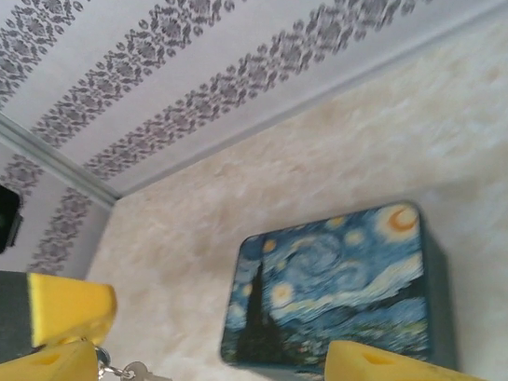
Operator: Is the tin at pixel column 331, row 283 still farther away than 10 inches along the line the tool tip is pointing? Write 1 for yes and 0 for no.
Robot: 0
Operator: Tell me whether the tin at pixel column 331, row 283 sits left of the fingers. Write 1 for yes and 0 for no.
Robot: 0
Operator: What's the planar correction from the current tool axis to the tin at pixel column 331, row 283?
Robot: right: 3.7 inches and down: 3.8 inches
